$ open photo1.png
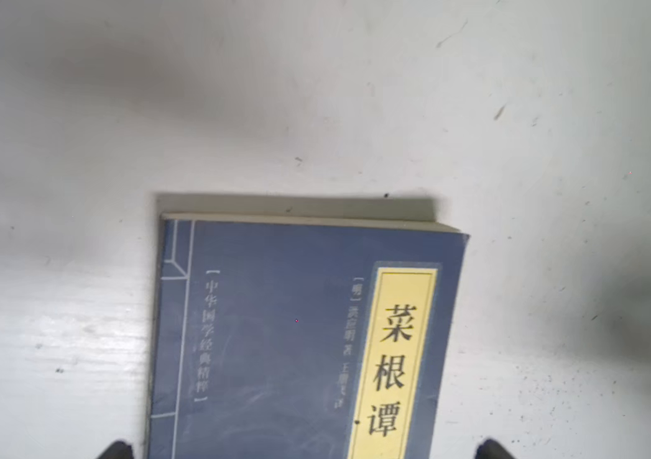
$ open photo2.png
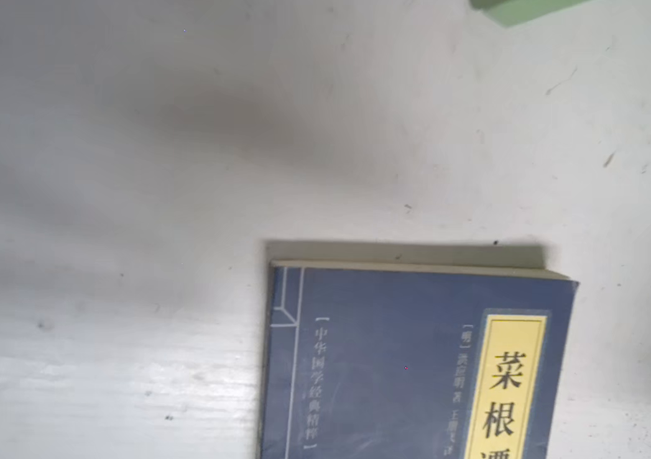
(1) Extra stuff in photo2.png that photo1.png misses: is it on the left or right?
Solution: left
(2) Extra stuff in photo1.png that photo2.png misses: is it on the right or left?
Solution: right
